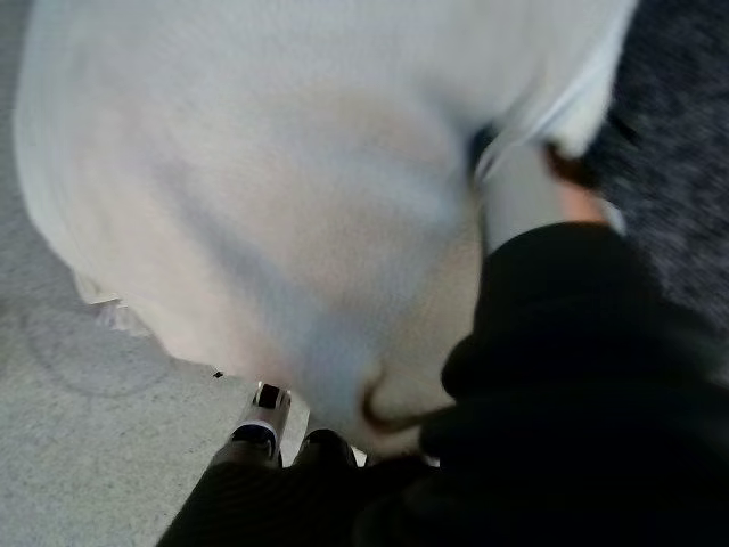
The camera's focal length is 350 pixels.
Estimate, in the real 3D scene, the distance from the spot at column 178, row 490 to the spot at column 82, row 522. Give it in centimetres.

~6.9 centimetres

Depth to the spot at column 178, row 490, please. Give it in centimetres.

~30.2 centimetres

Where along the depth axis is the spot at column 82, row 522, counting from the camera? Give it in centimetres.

~27.1 centimetres

